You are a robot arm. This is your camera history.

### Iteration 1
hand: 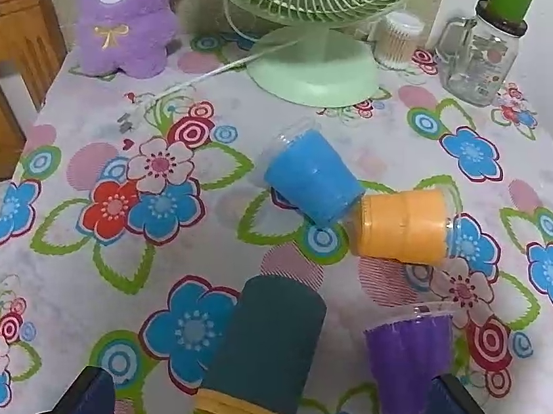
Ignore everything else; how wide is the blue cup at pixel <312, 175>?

77 millimeters.

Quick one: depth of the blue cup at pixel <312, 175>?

332 millimeters.


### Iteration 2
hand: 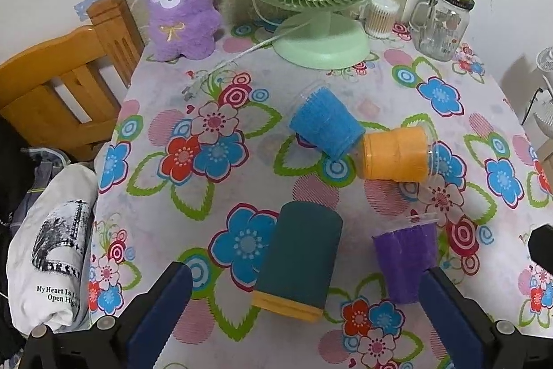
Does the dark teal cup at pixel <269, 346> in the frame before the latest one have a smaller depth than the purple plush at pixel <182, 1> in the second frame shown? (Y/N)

Y.

